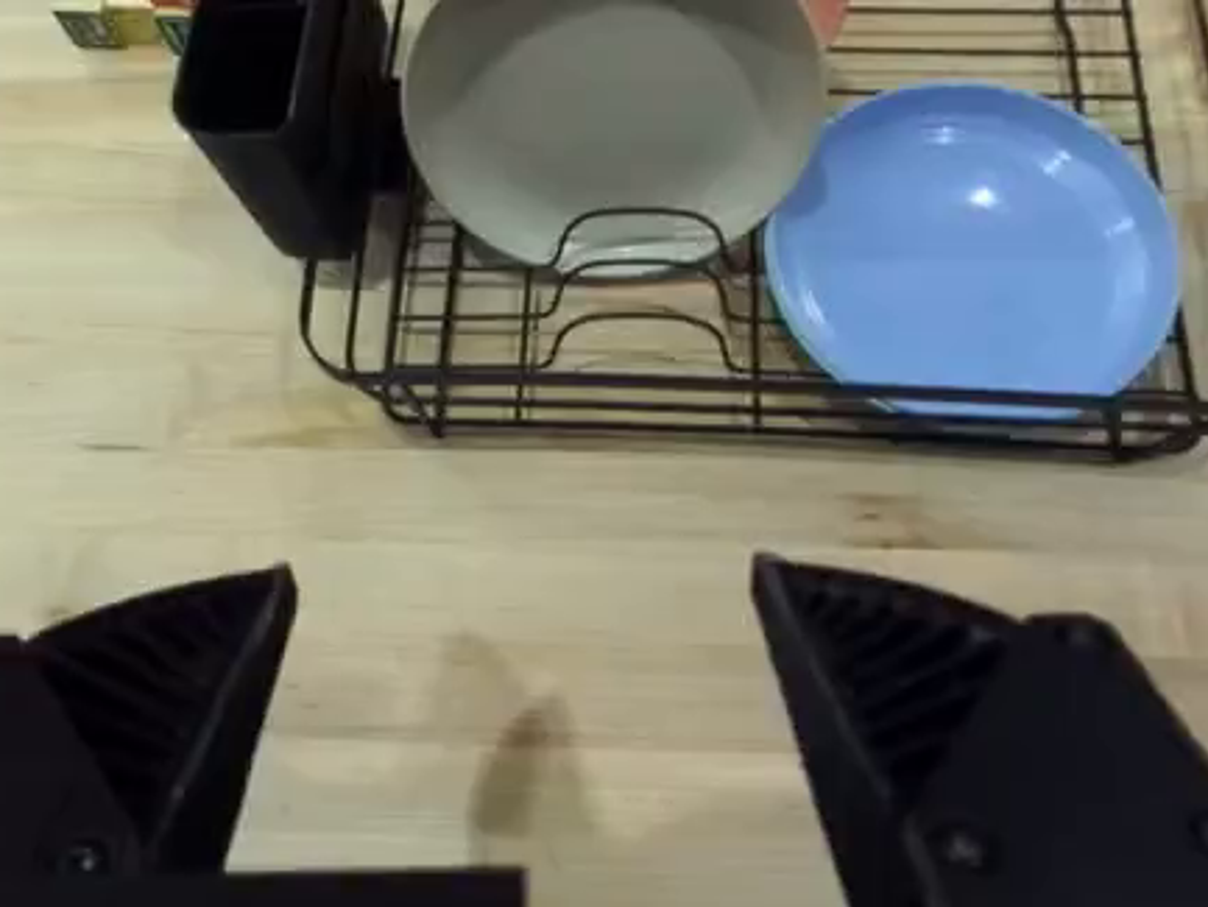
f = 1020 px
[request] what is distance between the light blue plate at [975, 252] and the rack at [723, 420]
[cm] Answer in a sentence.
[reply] A straight line from the light blue plate at [975, 252] to the rack at [723, 420] would be 13.9 cm long.
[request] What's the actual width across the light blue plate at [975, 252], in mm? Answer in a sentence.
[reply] In reality, the light blue plate at [975, 252] is 181 mm wide.
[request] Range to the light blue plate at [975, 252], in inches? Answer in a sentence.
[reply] From where the picture was taken, the light blue plate at [975, 252] is about 18.7 in away.
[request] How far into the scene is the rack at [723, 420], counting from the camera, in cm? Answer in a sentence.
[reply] Relative to the camera, the rack at [723, 420] sits at a depth of 48.5 cm.
